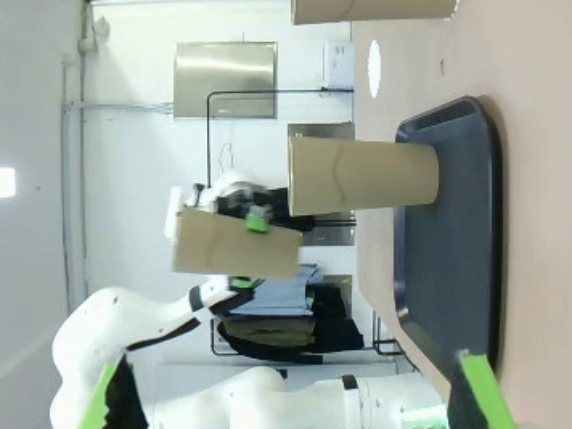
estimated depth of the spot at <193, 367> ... 4.3 m
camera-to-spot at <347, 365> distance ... 4.2 m
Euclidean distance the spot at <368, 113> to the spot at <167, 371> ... 3.7 m
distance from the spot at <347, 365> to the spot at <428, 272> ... 3.8 m
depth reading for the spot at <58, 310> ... 3.9 m
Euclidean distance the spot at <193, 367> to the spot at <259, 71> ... 2.3 m
